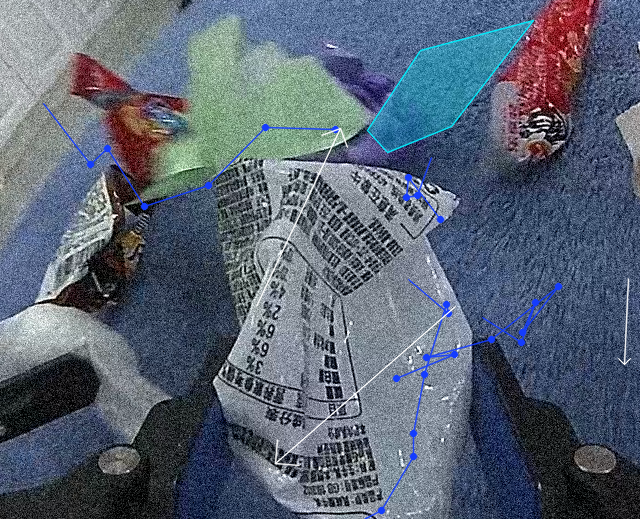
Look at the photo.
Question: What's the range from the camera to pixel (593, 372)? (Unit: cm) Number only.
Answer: 15.7

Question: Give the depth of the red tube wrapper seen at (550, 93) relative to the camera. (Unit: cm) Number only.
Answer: 20.2

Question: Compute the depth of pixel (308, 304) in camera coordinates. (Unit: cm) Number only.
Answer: 10.9

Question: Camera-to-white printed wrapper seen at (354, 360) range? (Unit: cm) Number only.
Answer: 10.8

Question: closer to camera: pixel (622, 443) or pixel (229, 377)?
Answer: pixel (229, 377)

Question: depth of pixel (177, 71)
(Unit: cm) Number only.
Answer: 44.9

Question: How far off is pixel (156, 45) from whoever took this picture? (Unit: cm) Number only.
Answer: 51.8

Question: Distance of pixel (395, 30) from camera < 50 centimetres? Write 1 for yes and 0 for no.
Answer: 1

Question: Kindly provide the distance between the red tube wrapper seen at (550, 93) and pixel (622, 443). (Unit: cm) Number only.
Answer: 13.4

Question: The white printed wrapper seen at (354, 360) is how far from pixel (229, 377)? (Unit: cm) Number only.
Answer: 2.4

